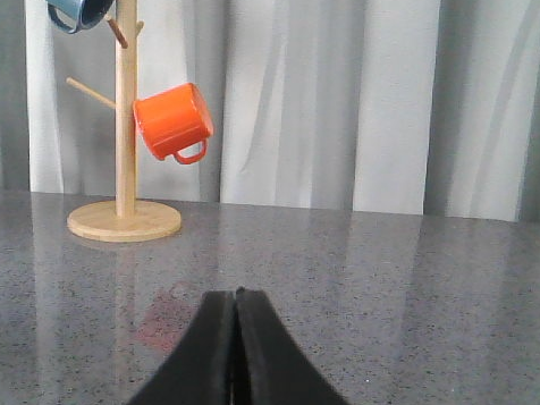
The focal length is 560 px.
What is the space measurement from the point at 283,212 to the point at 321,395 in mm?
671

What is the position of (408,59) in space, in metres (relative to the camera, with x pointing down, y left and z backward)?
(-0.179, -0.173, -0.713)

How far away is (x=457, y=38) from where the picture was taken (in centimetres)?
73.2

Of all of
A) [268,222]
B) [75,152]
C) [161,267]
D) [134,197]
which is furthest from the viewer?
[75,152]

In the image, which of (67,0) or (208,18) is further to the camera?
(208,18)

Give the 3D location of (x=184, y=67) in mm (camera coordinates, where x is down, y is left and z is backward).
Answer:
(-175, 111, -716)

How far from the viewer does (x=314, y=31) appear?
719 millimetres

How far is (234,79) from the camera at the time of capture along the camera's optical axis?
73.7 centimetres

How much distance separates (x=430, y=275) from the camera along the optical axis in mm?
569

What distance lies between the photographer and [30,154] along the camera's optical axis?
77.0 centimetres

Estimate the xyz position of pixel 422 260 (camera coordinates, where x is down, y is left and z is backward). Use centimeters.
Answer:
(6.2, -16.2, -61.1)

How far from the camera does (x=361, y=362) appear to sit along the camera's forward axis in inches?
15.80

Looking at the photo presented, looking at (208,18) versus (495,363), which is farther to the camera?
(208,18)

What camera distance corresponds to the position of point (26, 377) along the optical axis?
0.35 metres

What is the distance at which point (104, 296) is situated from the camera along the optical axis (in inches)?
18.55

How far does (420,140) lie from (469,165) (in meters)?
0.08

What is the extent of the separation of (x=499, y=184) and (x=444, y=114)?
0.12 metres

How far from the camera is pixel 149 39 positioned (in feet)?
2.34

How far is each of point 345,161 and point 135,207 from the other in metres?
0.30

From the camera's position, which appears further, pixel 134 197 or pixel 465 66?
pixel 465 66

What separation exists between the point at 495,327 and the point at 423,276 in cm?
10.5

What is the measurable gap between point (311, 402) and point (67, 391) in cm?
31.0

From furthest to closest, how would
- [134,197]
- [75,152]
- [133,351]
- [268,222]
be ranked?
1. [75,152]
2. [268,222]
3. [134,197]
4. [133,351]
